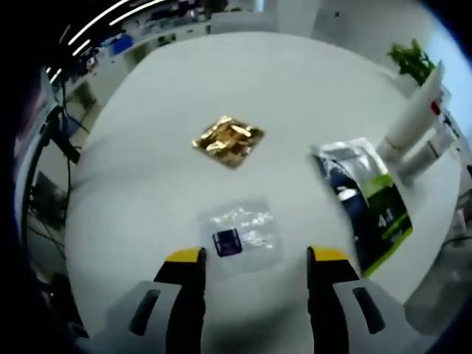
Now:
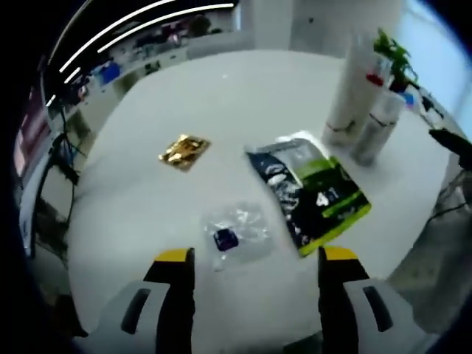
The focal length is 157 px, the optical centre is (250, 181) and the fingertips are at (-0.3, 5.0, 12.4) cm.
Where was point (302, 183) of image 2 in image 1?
[368, 201]
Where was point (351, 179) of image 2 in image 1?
[402, 200]
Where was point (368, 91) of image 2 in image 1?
[427, 118]
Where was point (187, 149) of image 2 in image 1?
[232, 137]
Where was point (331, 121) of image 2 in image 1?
[392, 138]
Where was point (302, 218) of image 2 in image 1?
[366, 239]
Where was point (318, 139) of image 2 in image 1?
[375, 151]
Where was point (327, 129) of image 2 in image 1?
[386, 144]
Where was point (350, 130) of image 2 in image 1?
[402, 148]
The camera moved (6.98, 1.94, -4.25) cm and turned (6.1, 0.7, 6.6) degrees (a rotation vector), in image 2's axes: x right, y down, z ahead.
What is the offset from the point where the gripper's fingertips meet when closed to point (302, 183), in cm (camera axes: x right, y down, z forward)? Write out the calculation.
Same point in image 1: (368, 201)
Lens distortion: too large to triangulate
Estimated depth ≈ 17.8 cm
Right of the camera = (x - centre x) * depth / focal length = (302 - 250) * 17.8 / 157 = 5.9 cm
Down from the camera = (y - centre y) * depth / focal length = (183 - 181) * 17.8 / 157 = 0.2 cm
Offset = (right, down, depth) - fingertips = (5.9, 0.2, 17.8) - (-0.3, 5.0, 12.4) = (6.2, -4.8, 5.4) cm
Would closing now pinch that exact spot? no
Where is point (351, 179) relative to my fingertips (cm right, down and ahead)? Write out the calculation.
Same point in image 1: (402, 200)
Lens distortion: too large to triangulate
Estimated depth ≈ 17.9 cm
Right of the camera ≈ 13.5 cm
Down from the camera ≈ -0.3 cm
Offset = (right, down, depth) - fingertips = (13.5, -0.3, 17.9) - (-0.3, 5.0, 12.4) = (13.8, -5.3, 5.5) cm
Would closing now pinch that exact spot? no
